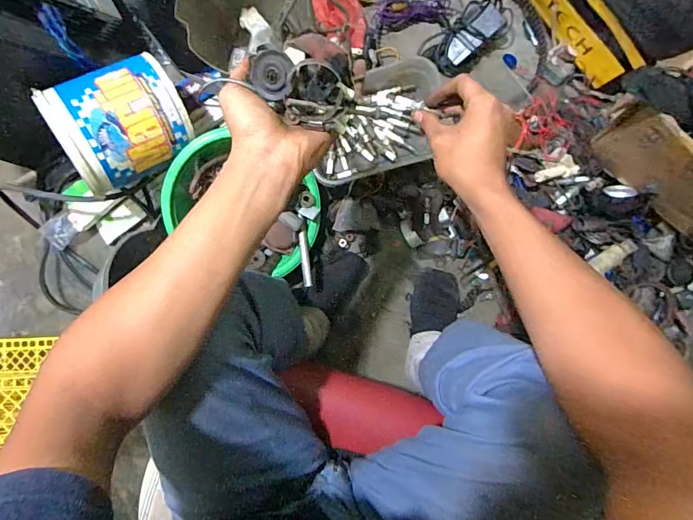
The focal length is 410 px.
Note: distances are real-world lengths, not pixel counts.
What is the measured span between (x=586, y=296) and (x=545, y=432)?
4.47 inches

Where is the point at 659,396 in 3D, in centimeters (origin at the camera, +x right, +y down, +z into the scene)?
(20.4, 9.0, 29.5)

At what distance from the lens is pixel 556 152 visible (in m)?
0.806

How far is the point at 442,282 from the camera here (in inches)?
33.34

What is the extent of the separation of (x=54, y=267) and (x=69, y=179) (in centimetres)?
18.1

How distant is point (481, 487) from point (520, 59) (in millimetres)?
783

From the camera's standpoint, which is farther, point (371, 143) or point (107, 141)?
point (371, 143)

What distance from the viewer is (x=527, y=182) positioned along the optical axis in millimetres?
807

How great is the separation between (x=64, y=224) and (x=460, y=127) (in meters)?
0.750

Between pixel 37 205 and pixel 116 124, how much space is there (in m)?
0.361

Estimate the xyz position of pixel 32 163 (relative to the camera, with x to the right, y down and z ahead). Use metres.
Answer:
(-0.593, -0.182, 0.724)

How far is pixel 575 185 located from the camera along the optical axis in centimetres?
79.0

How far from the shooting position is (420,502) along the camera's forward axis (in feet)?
1.512

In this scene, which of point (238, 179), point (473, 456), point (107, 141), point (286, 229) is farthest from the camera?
point (286, 229)

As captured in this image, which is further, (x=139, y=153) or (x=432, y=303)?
(x=432, y=303)

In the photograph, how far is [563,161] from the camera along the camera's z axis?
0.800 m

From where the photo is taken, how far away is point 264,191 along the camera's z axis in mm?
330

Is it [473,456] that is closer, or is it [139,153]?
[473,456]

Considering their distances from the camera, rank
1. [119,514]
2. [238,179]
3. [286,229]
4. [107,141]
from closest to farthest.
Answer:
[238,179], [107,141], [286,229], [119,514]

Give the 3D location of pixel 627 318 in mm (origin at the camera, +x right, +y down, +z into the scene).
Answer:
(203, 43, 324)

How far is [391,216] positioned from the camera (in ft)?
2.688

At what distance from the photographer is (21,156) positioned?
2.312 ft

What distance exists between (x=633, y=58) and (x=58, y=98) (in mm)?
899
